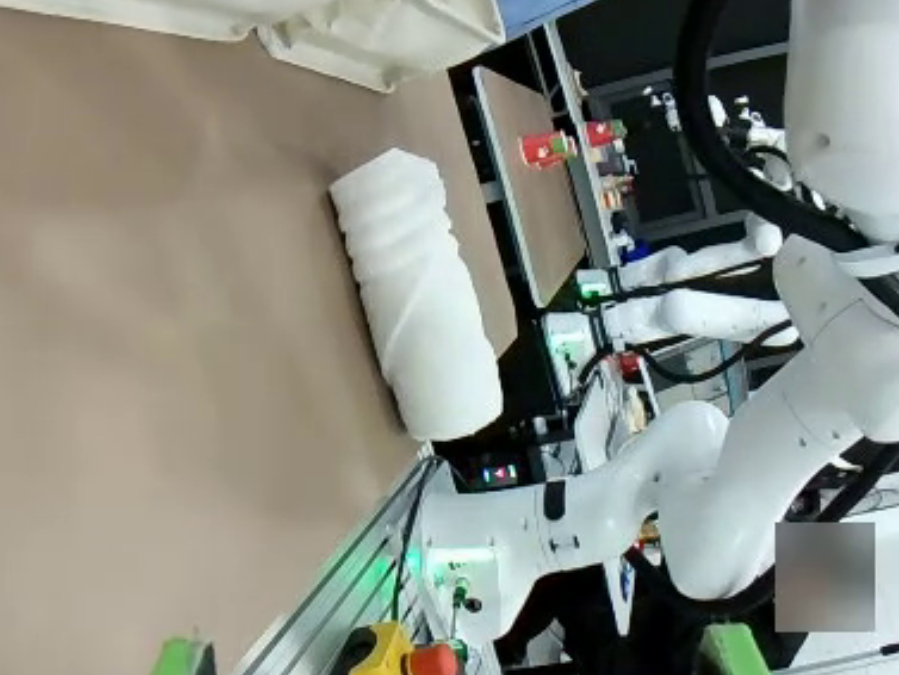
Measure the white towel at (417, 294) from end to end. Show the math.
Physical size ≈ 20.9 cm
Opposite edges: (372, 160), (465, 436)
Apparent size = √((465 − 372)² + (436 − 160)²) = 291 px
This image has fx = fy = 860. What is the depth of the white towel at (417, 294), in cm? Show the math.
Distance = focal length × physical size ÷ apparent size = 860 × 20.9 ÷ 291 = 61.8 cm
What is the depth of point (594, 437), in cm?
237.9
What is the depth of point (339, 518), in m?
0.532
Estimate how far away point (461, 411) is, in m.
0.625
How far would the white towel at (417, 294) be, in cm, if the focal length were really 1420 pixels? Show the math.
Distance = focal length × physical size ÷ apparent size = 1420 × 20.9 ÷ 291 = 102.0 cm
